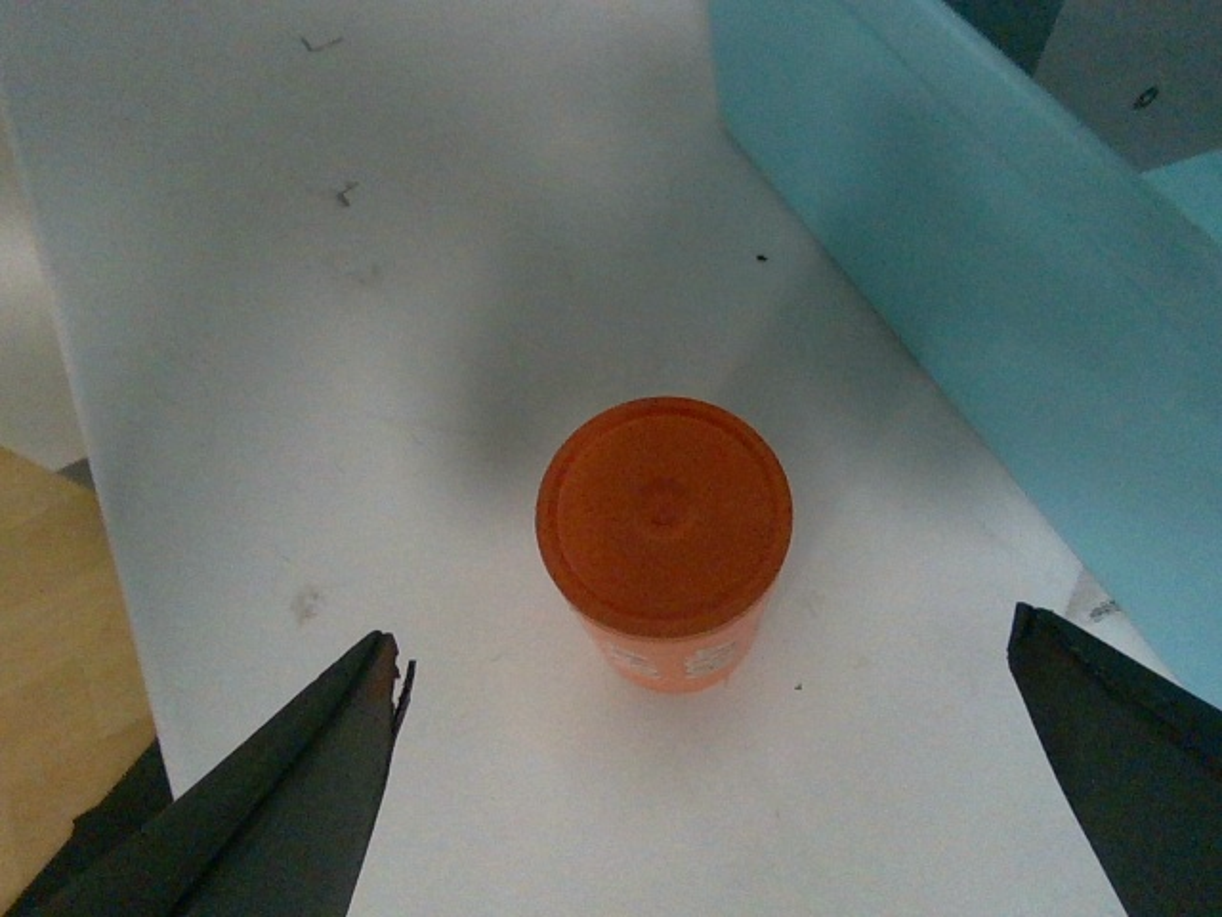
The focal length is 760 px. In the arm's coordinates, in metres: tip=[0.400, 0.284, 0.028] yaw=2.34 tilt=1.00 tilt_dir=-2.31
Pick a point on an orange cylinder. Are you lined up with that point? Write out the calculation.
Orange cylinder: pixel (663, 514)
Going straight down, the gripper lands at: (672, 742)
Offset right in the image ≈ -0.002 m
Offset up in the image ≈ 0.027 m
Image right, in the arm's axes = (cos(yaw), sin(yaw)) = (cos(2.34), sin(2.34)) = (-0.696, 0.718)
Image up, in the arm's axes = (-sin(yaw), cos(yaw)) = (-0.718, -0.696)
Move = offset right × image right + offset up × image up = -0.002 × (-0.696, 0.718) + 0.027 × (-0.718, -0.696) = (-0.018, -0.020) m
Goal = tip + move = (0.400, 0.284) + (-0.018, -0.020) = (0.382, 0.264) m
Length of the move = √((-0.018)² + (-0.020)²) = 0.027 m
Lined up (within 0.02 m)? 0.027 ≥ 0.02, so no
